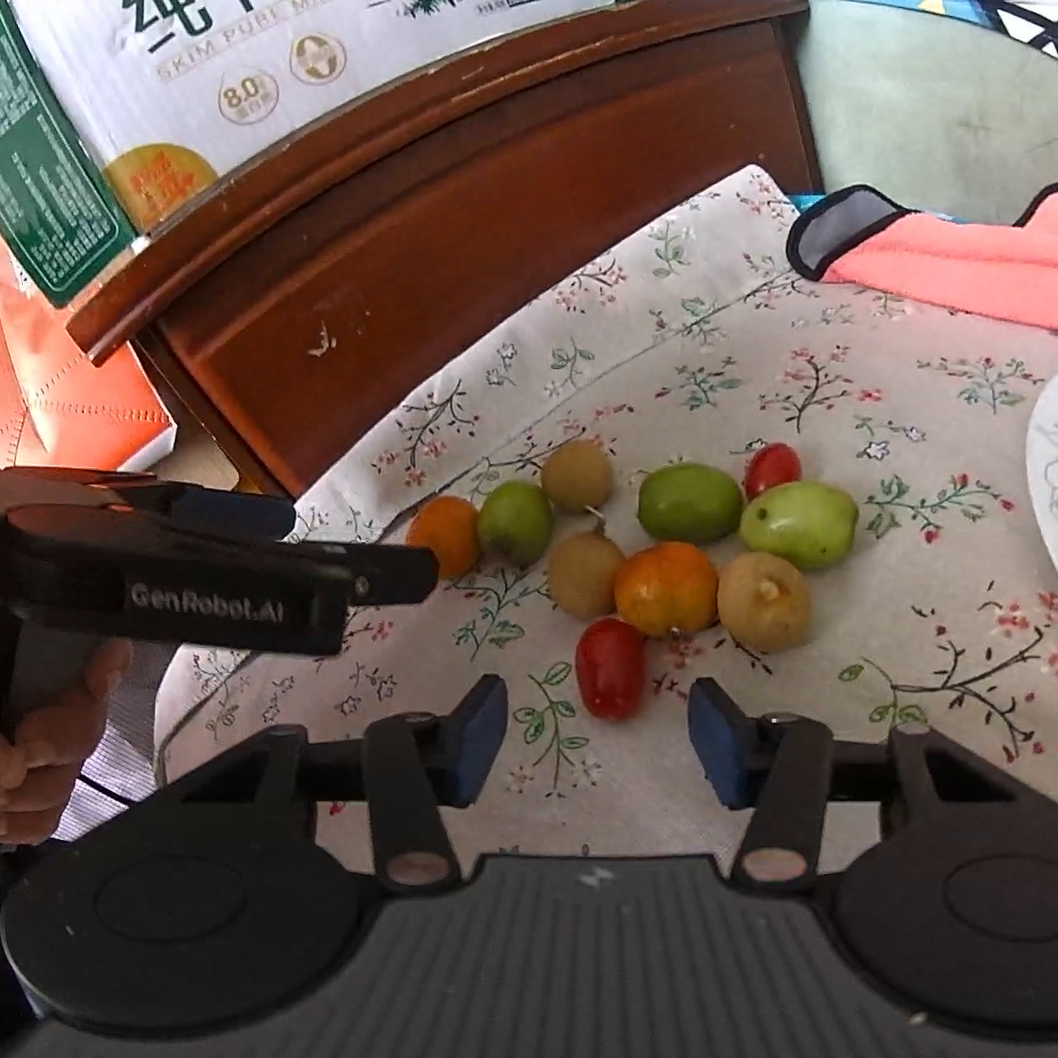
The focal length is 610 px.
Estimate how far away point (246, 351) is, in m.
0.25
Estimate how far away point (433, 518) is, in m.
0.23
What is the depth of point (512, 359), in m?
0.30
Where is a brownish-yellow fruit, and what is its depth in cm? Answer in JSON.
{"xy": [587, 560], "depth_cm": 19.7}
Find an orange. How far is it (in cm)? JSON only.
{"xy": [442, 526], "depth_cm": 23.1}
